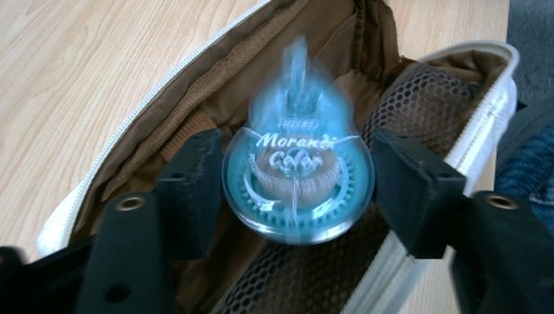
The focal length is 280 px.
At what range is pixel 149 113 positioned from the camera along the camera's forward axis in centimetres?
10.5

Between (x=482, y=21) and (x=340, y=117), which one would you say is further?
(x=482, y=21)

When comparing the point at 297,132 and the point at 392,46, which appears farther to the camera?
the point at 392,46

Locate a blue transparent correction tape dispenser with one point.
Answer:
(299,177)

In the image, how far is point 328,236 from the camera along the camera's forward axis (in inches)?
3.53

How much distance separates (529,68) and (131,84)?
4.104ft

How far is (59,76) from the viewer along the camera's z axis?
23.6 cm

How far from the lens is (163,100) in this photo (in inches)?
4.21

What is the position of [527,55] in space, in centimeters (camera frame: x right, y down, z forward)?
(87.7, -35.1, 98.0)

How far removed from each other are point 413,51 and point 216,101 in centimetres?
19.5

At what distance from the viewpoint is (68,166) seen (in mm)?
208

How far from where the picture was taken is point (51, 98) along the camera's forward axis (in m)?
0.229

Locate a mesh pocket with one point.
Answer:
(418, 105)

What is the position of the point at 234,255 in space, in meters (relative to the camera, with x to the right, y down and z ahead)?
(-0.026, 0.062, 0.177)

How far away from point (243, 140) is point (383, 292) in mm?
67

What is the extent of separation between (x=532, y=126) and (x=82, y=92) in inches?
15.90

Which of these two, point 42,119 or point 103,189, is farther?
point 42,119

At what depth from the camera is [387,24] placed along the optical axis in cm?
16.7

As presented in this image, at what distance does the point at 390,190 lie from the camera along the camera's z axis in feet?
0.298
